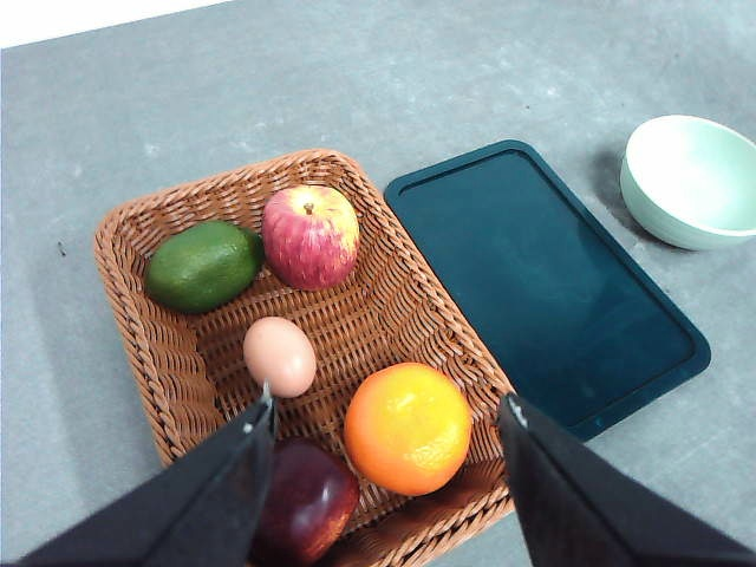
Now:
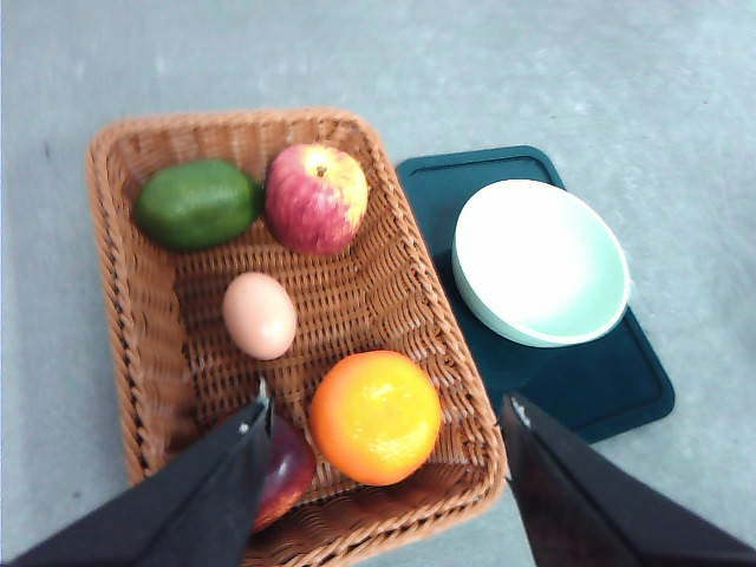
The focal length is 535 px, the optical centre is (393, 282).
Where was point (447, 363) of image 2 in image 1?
[466, 362]
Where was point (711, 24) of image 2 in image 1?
out of view
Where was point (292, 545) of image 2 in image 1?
[350, 565]
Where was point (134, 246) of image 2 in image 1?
[151, 318]
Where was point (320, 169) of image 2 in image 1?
[307, 207]
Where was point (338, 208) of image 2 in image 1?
[331, 239]
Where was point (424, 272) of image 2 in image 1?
[426, 280]
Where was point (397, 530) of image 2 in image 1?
[448, 532]
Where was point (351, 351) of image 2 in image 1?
[374, 372]
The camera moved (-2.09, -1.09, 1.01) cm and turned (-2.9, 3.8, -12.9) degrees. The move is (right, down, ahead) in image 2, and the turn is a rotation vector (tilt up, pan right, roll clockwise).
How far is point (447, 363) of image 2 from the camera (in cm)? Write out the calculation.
Same point in image 1: (466, 362)
Lens distortion: small
With the camera's turn undone = (466, 362) rotated by (2.9, -3.8, 12.9) degrees = (414, 344)
Shift in x = 414 - 447 = -33 px
Pixels from centre = 414 - 393 = 21 px
Depth = (focal length * move right - pixels from centre * move ahead) / shift = (535 * (-2.09) - 21 * 1.01) / (-33) = (-1118.15 - 21.21) / (-33) = -1139.36 / (-33) = 34.5 cm
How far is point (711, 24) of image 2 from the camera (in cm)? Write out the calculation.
Same point in image 1: out of view, so can't triangulate
Estimated depth ~ 74.9 cm
